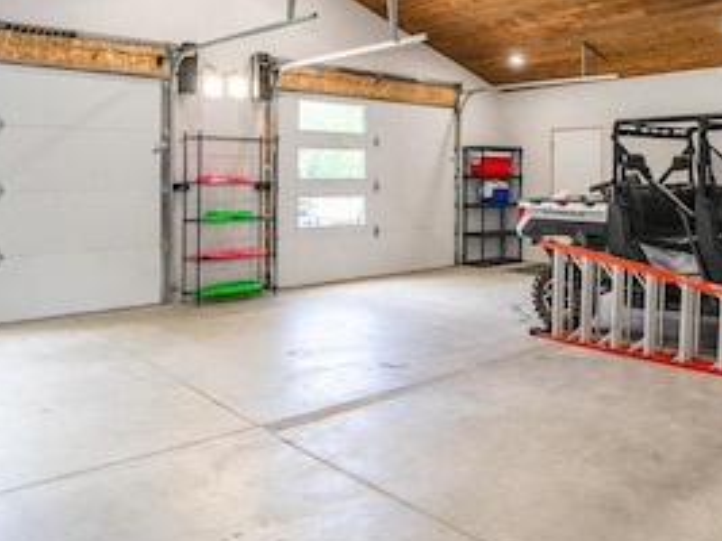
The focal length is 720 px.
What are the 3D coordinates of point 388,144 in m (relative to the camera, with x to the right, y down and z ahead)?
(0.43, -1.79, 9.96)

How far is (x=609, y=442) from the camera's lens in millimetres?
3603

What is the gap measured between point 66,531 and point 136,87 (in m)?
5.72

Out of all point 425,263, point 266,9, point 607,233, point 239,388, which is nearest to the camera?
point 239,388

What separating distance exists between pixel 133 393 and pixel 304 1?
590 centimetres

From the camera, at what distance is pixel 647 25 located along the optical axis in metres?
7.50

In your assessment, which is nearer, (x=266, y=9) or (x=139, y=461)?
(x=139, y=461)

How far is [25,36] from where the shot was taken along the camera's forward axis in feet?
23.7

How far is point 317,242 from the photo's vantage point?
373 inches

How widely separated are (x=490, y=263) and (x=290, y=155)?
11.9 ft

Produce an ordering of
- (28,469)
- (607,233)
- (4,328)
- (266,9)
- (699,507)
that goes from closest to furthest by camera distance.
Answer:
(699,507)
(28,469)
(607,233)
(4,328)
(266,9)

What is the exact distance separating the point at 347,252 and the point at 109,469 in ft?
20.4

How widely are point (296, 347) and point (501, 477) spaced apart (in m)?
2.96

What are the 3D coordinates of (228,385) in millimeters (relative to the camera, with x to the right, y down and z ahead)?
(-784, 691, 5029)

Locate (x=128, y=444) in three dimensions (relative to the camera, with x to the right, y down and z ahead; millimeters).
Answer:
(-1095, 824, 4046)

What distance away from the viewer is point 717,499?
2.92 m

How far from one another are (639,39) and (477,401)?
18.5 feet

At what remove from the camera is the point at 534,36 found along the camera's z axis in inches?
344

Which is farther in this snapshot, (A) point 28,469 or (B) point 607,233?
(B) point 607,233

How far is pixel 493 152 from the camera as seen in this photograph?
10.7 meters

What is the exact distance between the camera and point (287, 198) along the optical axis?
9.12 m

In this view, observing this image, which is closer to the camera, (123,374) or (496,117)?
(123,374)

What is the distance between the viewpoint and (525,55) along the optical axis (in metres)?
9.40
